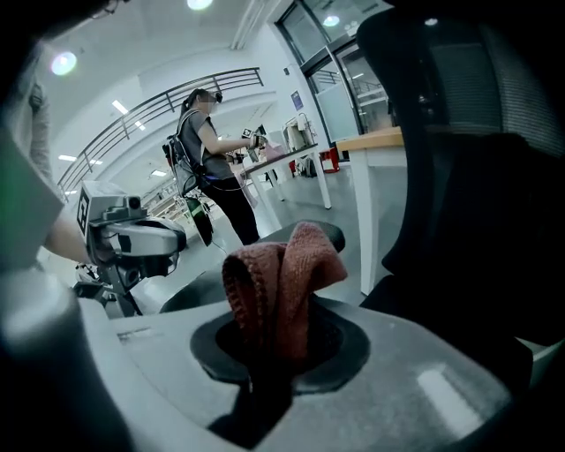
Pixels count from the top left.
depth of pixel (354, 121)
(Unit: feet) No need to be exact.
7 ft

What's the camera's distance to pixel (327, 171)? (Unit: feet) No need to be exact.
9 ft

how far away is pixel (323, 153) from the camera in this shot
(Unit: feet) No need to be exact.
9 ft

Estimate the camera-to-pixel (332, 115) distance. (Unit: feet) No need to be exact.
8 ft

